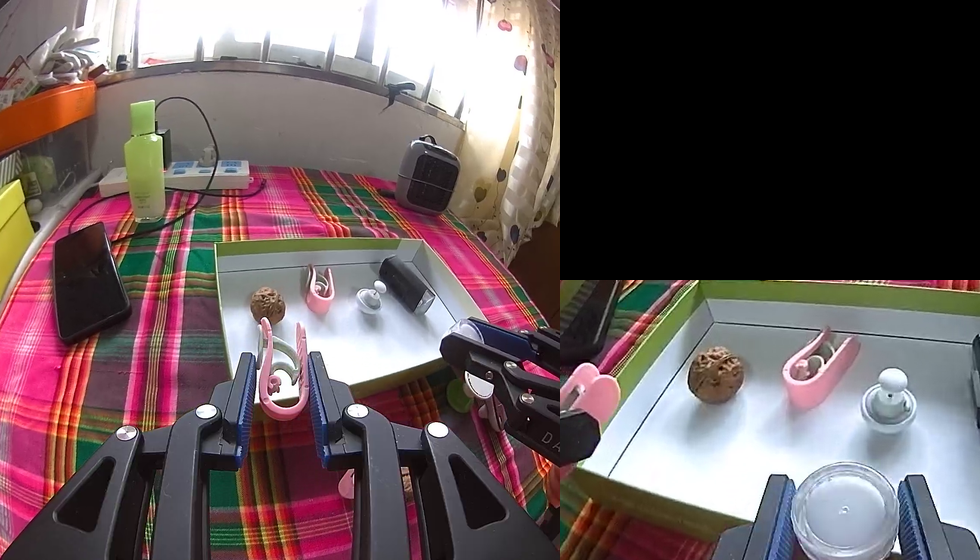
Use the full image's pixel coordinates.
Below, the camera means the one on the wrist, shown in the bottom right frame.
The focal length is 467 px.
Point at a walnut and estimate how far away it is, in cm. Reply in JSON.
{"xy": [717, 374], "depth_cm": 23.2}
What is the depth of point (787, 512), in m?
0.106
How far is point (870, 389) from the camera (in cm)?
21.9
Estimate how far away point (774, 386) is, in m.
0.249
